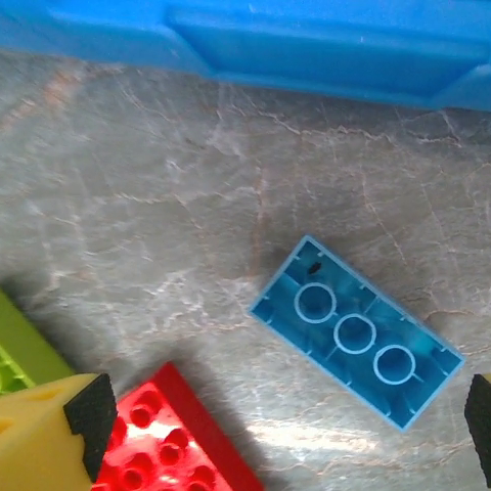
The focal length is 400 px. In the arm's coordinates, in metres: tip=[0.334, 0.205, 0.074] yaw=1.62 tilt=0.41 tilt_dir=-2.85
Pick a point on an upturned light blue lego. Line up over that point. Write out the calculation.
Upturned light blue lego: at (357, 342)
Going straight down, the gripper lands at: (302, 341)
Offset right in the picture ≈ 0.019 m
Offset up in the picture ≈ 0.000 m
Picture right, in the arm's axes = (cos(yaw), sin(yaw)) = (cos(1.62), sin(1.62)) = (-0.049, 0.999)
Picture up, in the arm's axes = (-sin(yaw), cos(yaw)) = (-0.999, -0.049)
Move = offset right × picture right + offset up × picture up = 0.019 × (-0.049, 0.999) + 0.000 × (-0.999, -0.049) = (-0.001, 0.019) m
Target = tip + move = (0.334, 0.205) + (-0.001, 0.019) = (0.333, 0.224) m
Distance to move = √((-0.001)² + 0.019²) = 0.019 m
Lined up already (within 0.02 m)? 0.019 < 0.02, so yes
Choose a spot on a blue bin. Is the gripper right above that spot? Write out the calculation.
Blue bin: at (325, 52)
Going straight down, the gripper lands at: (302, 341)
Offset right in the picture ≈ 0.008 m
Offset up in the picture ≈ 0.081 m
Picture right, in the arm's axes = (cos(yaw), sin(yaw)) = (cos(1.62), sin(1.62)) = (-0.049, 0.999)
Picture up, in the arm's axes = (-sin(yaw), cos(yaw)) = (-0.999, -0.049)
Move = offset right × picture right + offset up × picture up = 0.008 × (-0.049, 0.999) + 0.081 × (-0.999, -0.049) = (-0.081, 0.004) m
Target = tip + move = (0.334, 0.205) + (-0.081, 0.004) = (0.253, 0.209) m
Distance to move = √((-0.081)² + 0.004²) = 0.081 m
Lined up (within 0.02 m)? 0.081 ≥ 0.02, so no
